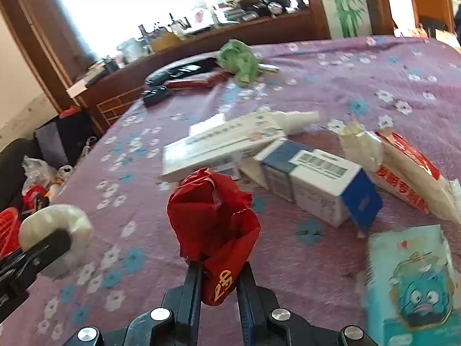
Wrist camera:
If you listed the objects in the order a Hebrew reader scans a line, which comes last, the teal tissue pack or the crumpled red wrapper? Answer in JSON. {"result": "the crumpled red wrapper"}
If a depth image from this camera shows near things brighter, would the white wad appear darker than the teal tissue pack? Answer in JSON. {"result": "yes"}
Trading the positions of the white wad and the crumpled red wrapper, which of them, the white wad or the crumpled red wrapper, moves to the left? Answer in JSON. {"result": "the crumpled red wrapper"}
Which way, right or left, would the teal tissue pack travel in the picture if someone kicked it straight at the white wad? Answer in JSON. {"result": "left"}
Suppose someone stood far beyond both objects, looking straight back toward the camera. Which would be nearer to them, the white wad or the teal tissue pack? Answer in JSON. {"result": "the white wad"}
